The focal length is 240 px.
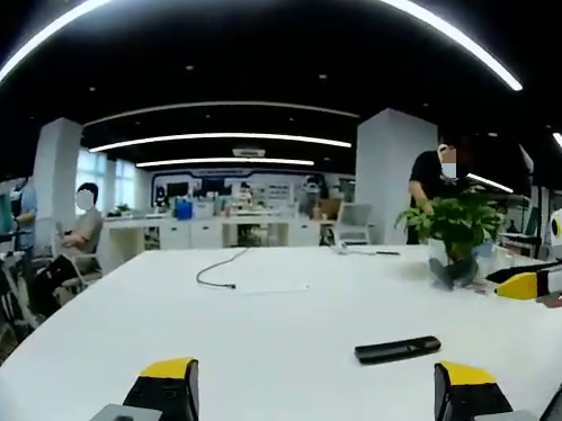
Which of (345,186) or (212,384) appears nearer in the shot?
(212,384)

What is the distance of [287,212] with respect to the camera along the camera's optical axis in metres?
3.332

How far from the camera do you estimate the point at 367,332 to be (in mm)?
370

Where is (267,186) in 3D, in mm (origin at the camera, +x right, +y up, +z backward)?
(-307, 540, -5318)

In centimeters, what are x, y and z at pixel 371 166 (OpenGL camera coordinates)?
(127.8, 67.5, -325.4)

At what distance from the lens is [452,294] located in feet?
1.649

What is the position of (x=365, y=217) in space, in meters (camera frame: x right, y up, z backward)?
(1.007, -0.076, -2.737)

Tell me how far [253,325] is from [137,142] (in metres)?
5.244

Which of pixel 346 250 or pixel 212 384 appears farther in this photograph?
pixel 346 250

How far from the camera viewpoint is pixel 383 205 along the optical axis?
2854 millimetres

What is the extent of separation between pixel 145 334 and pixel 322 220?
261.8cm

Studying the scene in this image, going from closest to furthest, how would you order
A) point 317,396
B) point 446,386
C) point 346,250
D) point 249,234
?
point 446,386 → point 317,396 → point 346,250 → point 249,234

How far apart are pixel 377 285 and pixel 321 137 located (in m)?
4.553

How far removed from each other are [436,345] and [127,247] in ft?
11.171

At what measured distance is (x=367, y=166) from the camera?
336.0 centimetres

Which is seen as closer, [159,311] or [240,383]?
[240,383]

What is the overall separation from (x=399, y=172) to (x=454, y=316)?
9.165ft

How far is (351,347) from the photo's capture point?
12.96 inches

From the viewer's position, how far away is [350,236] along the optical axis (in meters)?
2.680

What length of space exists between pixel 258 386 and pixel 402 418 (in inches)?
7.26

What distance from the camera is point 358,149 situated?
12.129ft

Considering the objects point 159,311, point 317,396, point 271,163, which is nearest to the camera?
point 317,396

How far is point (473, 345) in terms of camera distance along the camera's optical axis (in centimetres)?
26.5
